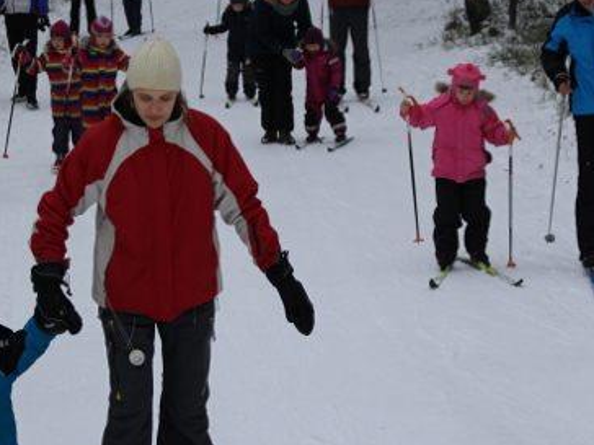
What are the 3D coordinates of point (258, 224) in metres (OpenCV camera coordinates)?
(-0.14, 0.01, 4.84)

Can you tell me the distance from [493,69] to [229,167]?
12925mm

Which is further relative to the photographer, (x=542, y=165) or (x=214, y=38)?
(x=214, y=38)

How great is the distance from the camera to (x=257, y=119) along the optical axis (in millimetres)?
16258

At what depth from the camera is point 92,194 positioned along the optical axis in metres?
4.61

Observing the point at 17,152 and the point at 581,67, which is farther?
the point at 17,152

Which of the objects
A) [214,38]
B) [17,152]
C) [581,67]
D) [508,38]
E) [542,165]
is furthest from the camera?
[214,38]

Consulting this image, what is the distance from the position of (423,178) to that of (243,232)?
25.4ft

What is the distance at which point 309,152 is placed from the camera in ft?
46.2

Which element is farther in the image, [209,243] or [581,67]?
[581,67]

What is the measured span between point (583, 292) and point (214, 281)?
4.29 m

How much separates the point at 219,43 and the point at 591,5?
50.5 feet

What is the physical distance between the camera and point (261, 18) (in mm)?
14168

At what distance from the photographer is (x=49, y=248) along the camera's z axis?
4.55m

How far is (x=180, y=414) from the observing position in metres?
4.86

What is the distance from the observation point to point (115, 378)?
475cm

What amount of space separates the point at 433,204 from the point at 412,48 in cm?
939

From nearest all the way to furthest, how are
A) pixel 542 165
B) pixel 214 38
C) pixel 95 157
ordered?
1. pixel 95 157
2. pixel 542 165
3. pixel 214 38

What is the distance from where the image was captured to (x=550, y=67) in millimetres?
8581

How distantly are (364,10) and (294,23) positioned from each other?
6.78ft

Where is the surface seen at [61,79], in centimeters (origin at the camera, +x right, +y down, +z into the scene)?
(-238, -145, 1318)

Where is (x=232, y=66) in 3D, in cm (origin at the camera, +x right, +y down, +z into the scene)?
(-85, -206, 1715)

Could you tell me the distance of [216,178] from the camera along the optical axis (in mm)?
4766
